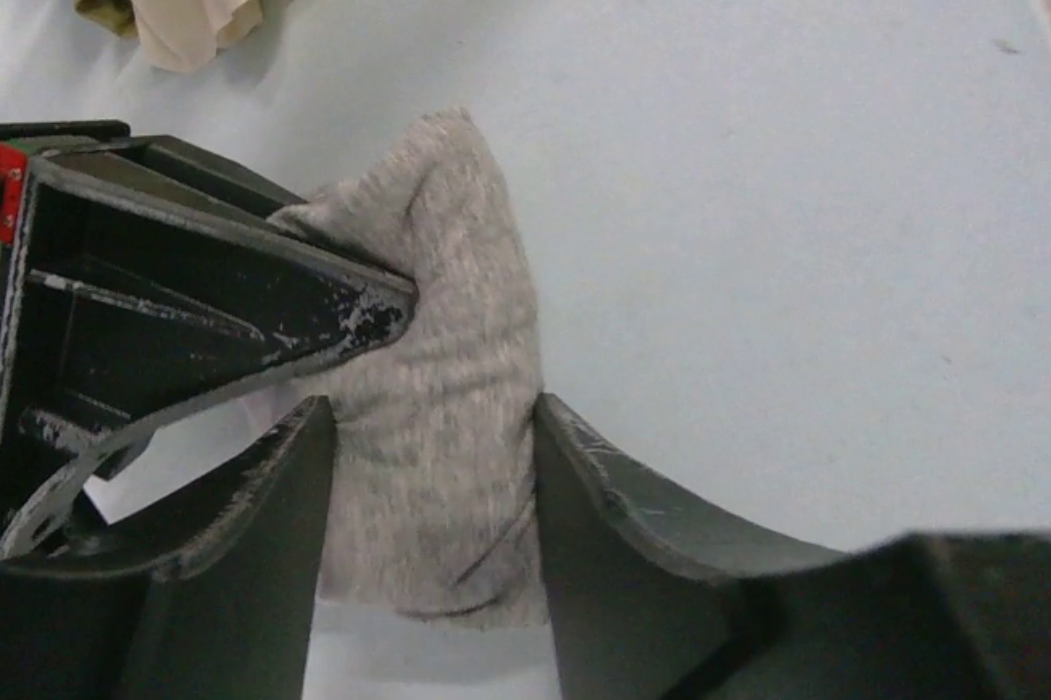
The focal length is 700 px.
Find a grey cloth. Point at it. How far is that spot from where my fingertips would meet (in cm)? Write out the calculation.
Where the fingertips would meet: pixel (431, 411), depth ≈ 14.9 cm
Grey cloth: pixel (431, 542), depth ≈ 14.8 cm
Forward = object depth - fingertip depth = 14.8 - 14.9 = -0.1 cm
Right of the fingertips ≈ 0.0 cm
Down from the fingertips ≈ 2.8 cm
Straight-line distance = √(forward² + right² + down²) = √((-0.1)² + 0.0² + 2.8²) = 2.8 cm
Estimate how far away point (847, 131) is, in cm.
11.3
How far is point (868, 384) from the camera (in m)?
0.111
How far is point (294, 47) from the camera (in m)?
0.221
